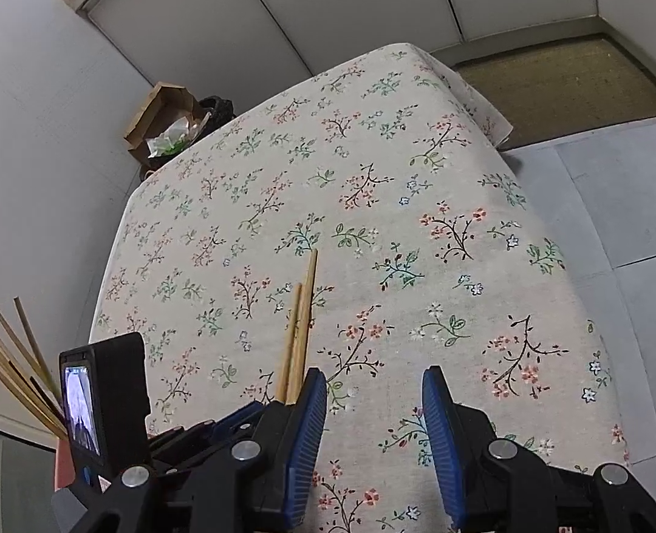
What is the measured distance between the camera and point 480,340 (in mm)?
224

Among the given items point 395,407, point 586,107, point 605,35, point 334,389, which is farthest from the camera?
point 605,35

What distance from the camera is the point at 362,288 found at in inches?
11.62

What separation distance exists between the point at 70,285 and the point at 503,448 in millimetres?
769

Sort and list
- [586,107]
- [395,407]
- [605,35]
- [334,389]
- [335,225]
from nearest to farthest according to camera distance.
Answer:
[395,407]
[334,389]
[335,225]
[586,107]
[605,35]

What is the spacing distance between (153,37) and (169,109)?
22.3 cm

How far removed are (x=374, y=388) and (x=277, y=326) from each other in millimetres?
111

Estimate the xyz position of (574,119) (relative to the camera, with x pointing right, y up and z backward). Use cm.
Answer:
(51.0, 32.5, -62.6)

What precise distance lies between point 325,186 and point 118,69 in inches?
33.24

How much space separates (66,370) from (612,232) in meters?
0.71

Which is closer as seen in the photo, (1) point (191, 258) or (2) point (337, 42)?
(1) point (191, 258)

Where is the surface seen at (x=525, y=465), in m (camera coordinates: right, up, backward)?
(0.041, -0.043, -0.063)

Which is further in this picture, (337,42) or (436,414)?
(337,42)

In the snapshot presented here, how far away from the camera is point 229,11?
74.4cm

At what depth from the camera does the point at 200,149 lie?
585 millimetres

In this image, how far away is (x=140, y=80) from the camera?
869 millimetres

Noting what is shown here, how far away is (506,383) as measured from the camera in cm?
19.9

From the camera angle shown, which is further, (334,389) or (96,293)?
(96,293)

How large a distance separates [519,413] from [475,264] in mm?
110

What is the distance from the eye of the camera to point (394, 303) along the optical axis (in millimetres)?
273

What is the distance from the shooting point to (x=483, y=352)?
0.716 feet

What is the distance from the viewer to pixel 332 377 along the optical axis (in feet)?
0.88

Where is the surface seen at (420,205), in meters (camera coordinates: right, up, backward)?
(0.077, 0.052, -0.306)
